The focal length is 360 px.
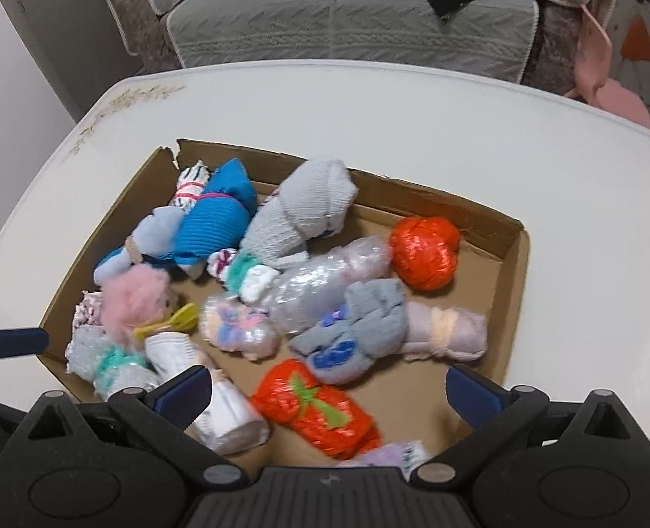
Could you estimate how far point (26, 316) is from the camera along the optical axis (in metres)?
0.341

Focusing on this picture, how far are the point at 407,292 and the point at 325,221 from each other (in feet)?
0.234

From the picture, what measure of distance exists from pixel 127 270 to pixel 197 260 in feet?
0.178

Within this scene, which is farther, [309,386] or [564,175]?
[564,175]

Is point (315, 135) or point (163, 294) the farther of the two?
point (315, 135)

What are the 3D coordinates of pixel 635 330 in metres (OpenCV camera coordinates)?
(0.231, 0.046, 0.195)

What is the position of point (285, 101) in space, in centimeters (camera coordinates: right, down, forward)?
(-4.8, -19.6, 40.5)

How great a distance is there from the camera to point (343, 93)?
38.9cm

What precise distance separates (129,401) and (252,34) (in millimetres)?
1033

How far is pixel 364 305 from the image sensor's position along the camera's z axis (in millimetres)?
201

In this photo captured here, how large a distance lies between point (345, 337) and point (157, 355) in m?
0.116

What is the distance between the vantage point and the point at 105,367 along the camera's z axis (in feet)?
0.673

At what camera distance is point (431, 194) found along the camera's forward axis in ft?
0.749

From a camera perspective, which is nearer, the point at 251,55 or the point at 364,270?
the point at 364,270

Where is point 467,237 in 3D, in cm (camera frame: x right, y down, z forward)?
(9.8, -1.9, 23.9)

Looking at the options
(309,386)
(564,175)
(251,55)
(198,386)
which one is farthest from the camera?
(251,55)

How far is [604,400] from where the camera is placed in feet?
0.217

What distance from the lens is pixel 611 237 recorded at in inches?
9.23

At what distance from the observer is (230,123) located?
1.335ft

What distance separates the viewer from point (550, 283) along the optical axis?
0.231m

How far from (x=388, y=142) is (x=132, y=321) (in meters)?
0.269

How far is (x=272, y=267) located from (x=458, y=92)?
29.0 centimetres

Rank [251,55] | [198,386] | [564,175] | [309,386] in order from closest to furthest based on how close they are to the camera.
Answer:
1. [198,386]
2. [309,386]
3. [564,175]
4. [251,55]
